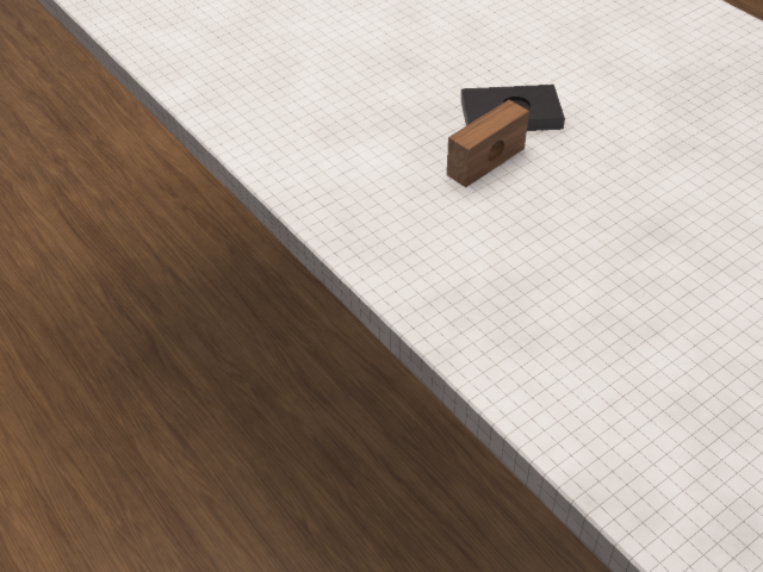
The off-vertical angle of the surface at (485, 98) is 90 degrees.
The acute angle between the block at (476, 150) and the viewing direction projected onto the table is 47 degrees.
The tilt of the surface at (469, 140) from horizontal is 1 degree.
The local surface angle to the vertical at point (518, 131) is 0 degrees.
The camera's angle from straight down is 44 degrees.
